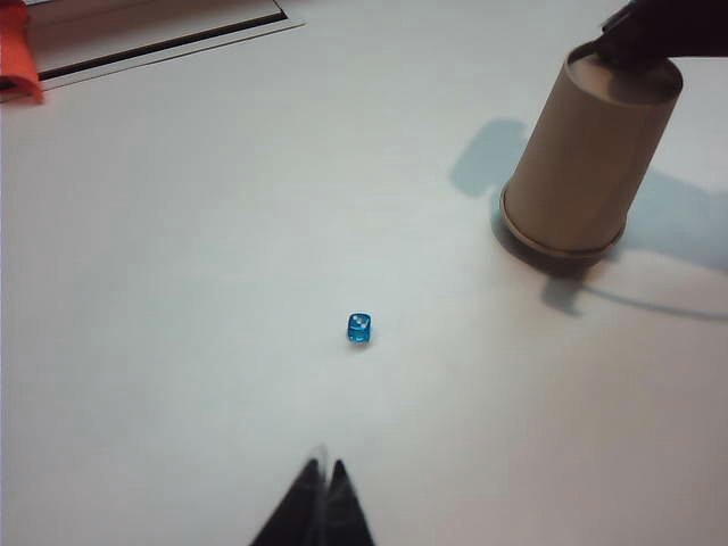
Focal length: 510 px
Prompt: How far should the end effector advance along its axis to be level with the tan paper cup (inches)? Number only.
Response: 7.3

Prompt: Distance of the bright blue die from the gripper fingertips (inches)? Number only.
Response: 6.8

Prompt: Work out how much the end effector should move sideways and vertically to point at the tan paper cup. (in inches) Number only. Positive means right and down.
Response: +4.4, -0.2

